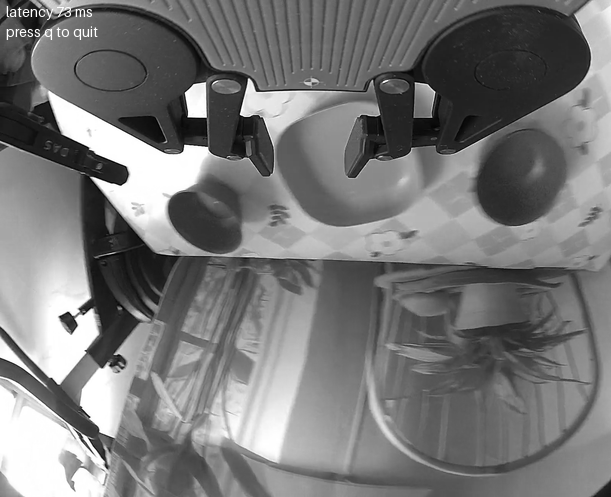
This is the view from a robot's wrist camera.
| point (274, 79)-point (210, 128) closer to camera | point (274, 79) |
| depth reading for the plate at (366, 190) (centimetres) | 33 |
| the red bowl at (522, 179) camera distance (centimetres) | 26 |
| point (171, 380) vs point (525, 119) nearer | point (525, 119) |
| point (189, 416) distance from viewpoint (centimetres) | 42 |
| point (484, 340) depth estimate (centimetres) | 38 |
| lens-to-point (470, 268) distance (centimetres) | 47 |
